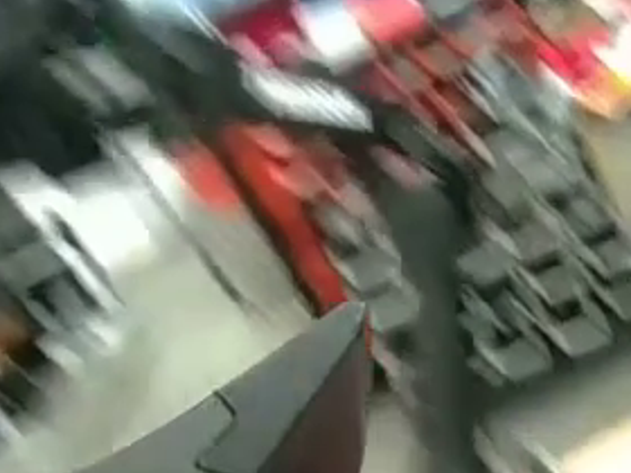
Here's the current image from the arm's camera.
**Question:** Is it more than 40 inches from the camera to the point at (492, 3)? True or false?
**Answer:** true

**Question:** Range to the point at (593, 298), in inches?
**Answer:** 83.4 inches

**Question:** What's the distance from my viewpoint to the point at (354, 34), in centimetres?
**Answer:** 200.6 centimetres

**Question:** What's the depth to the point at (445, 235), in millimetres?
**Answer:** 567 millimetres

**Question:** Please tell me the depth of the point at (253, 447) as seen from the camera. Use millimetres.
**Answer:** 66 millimetres

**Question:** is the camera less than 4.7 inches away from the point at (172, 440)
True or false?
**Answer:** true

